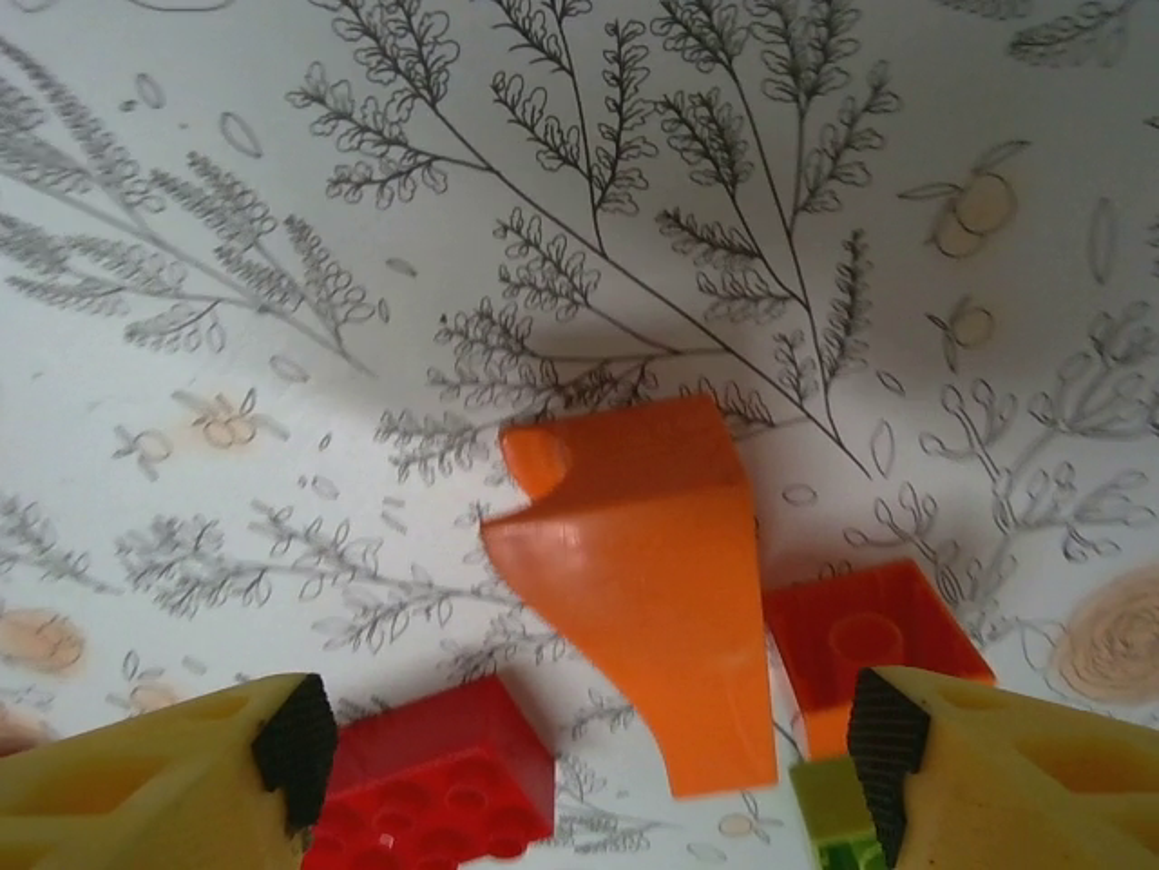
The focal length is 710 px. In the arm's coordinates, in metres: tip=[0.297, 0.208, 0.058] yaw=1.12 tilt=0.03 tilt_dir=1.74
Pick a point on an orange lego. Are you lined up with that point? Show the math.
Orange lego: at (629, 551)
Spot straight below the gripper: (590, 631)
Gap right in the image: about 0.006 m
Gap up in the image: about 0.014 m
Image right, in the arm's axes = (cos(yaw), sin(yaw)) = (cos(1.12), sin(1.12)) = (0.436, 0.900)
Image up, in the arm's axes = (-sin(yaw), cos(yaw)) = (-0.900, 0.436)
Move = gap right * image right + gap up * image up = 0.006 * (0.436, 0.900) + 0.014 * (-0.900, 0.436) = (-0.010, 0.012) m
Goal = tip + move = (0.297, 0.208) + (-0.010, 0.012) = (0.287, 0.220) m
Distance to move = sqrt((-0.010)^2 + 0.012^2) = 0.016 m
Lined up (within 0.02 m)? 0.016 < 0.02, so yes
